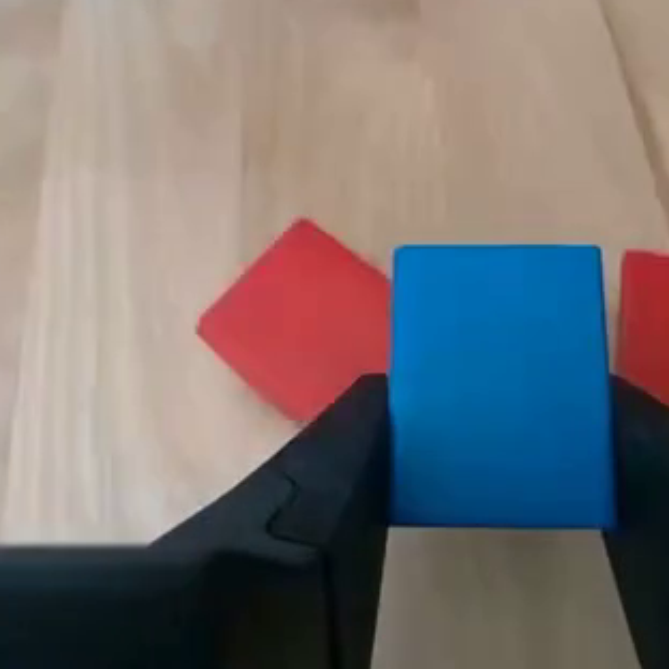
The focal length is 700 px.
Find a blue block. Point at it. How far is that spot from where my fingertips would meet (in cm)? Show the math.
Where the fingertips would meet: at (490, 419), depth ≈ 11.0 cm
Blue block: at (498, 380), depth ≈ 8.9 cm
Forward = object depth − fingertip depth = 8.9 − 11.0 = -2.1 cm
Right of the fingertips ≈ -0.1 cm
Down from the fingertips ≈ -0.8 cm
Total distance = √(forward² + right² + down²) = √((-2.1)² + (-0.1)² + (-0.8)²) = 2.2 cm
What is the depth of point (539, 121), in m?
0.164
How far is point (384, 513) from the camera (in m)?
0.087
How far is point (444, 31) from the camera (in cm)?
17.6
